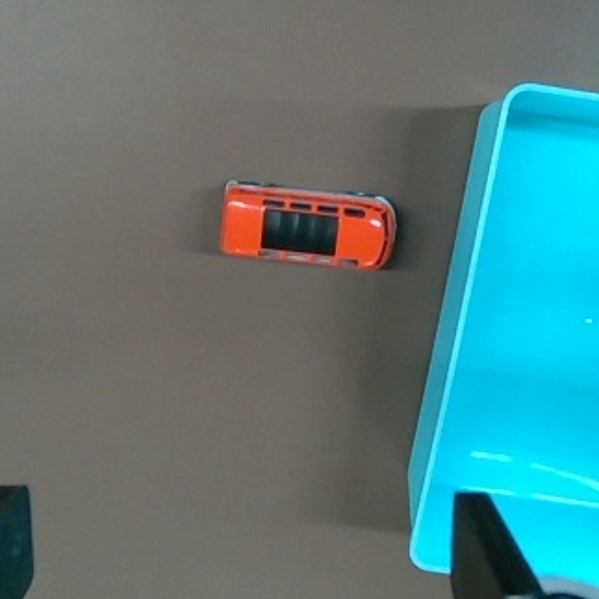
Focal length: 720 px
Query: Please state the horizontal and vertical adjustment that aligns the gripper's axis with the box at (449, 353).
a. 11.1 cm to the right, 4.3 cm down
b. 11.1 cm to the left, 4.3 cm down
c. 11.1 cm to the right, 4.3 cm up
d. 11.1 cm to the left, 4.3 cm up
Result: a. 11.1 cm to the right, 4.3 cm down
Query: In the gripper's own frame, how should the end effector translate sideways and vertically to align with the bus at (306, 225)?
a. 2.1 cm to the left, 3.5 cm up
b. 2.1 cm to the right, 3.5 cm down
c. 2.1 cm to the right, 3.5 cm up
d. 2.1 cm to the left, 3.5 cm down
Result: c. 2.1 cm to the right, 3.5 cm up
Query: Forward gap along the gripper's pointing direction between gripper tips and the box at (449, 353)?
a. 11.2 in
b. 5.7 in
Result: a. 11.2 in
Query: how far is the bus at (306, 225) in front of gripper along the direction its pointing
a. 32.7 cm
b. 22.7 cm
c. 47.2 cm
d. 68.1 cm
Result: a. 32.7 cm
